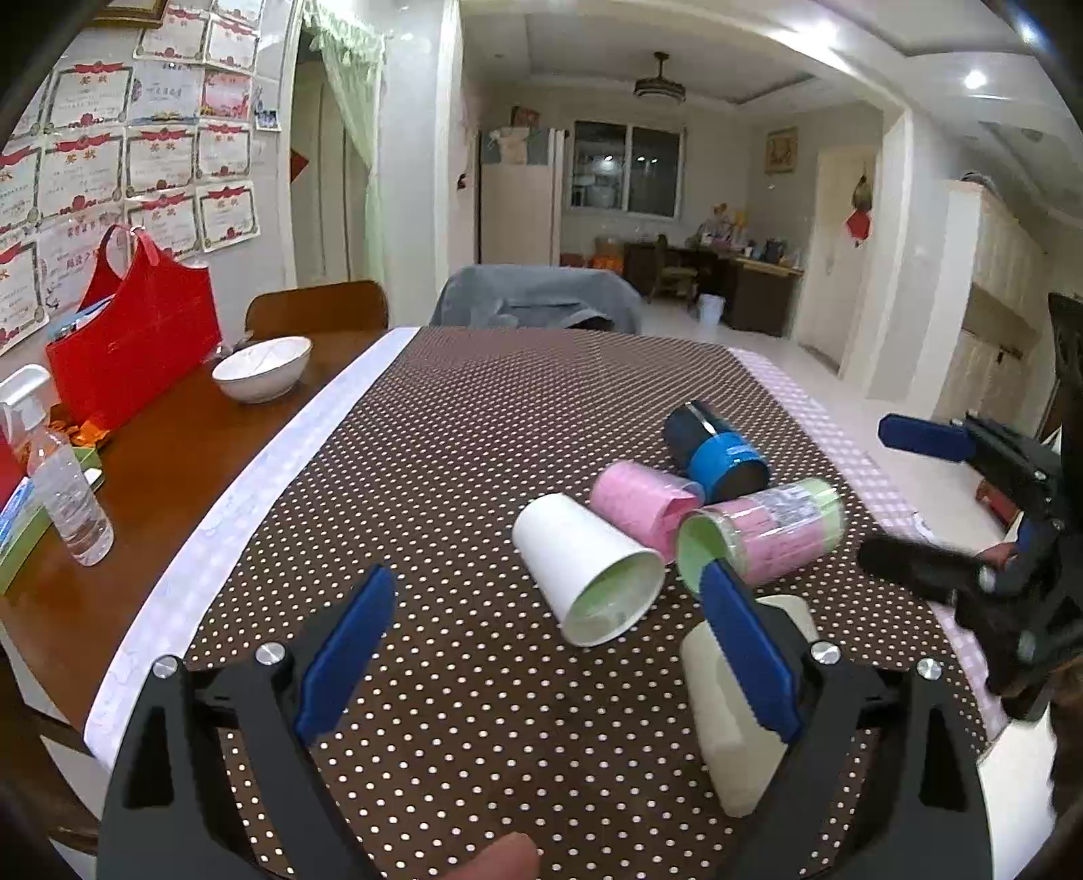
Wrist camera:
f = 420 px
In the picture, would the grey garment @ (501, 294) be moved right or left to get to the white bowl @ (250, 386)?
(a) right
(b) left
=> (b)
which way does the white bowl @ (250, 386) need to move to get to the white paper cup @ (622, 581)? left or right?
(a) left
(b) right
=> (b)
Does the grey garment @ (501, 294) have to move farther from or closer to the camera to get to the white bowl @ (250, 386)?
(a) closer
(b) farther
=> (a)
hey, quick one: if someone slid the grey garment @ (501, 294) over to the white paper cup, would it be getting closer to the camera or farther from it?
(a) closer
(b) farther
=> (a)
